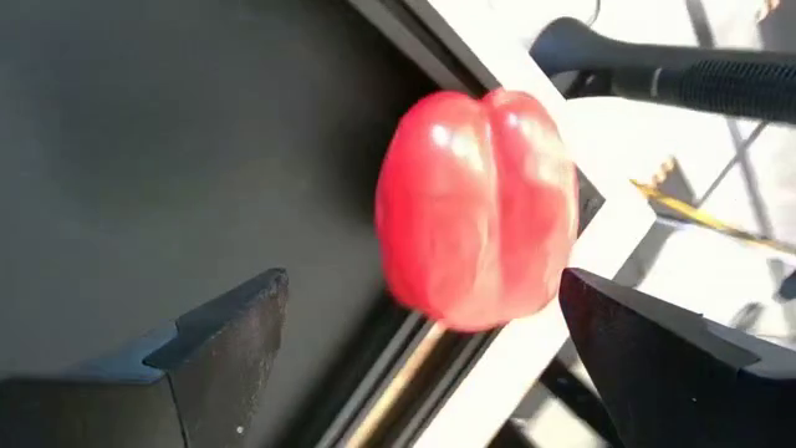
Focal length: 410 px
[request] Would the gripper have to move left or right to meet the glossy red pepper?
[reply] right
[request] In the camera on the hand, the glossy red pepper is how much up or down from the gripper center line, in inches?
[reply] up by 0.5 inches
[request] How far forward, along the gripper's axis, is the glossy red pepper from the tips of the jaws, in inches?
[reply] approx. 2.3 inches
